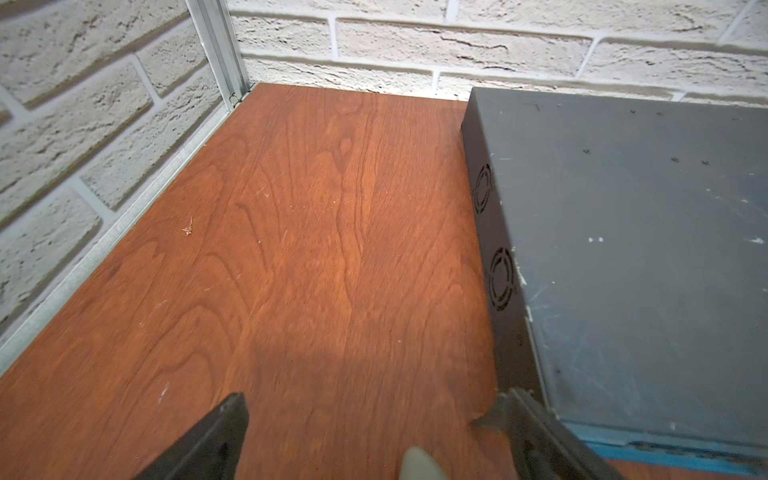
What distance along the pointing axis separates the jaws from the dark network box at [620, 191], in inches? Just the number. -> 4.8
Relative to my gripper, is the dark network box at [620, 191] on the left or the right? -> right
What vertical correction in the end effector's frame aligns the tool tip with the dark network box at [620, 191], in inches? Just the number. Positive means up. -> 1.4
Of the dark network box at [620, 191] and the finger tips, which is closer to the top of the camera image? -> the dark network box at [620, 191]
